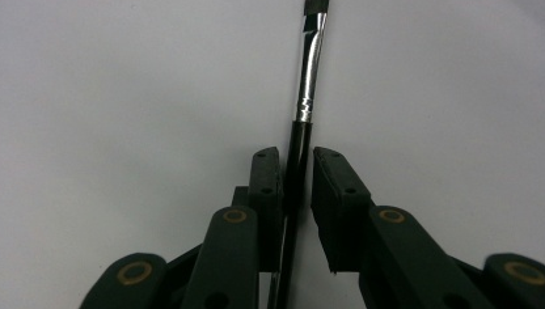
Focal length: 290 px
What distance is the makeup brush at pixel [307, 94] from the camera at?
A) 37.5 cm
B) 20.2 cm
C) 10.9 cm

C)

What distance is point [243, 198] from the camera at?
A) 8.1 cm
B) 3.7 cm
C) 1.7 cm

A)

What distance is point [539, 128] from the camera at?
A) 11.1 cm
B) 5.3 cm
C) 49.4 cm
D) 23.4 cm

A)

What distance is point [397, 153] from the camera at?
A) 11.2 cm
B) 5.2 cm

A)

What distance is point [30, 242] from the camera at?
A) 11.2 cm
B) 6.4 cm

A)

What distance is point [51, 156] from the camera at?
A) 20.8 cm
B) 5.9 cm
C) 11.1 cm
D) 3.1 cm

C)

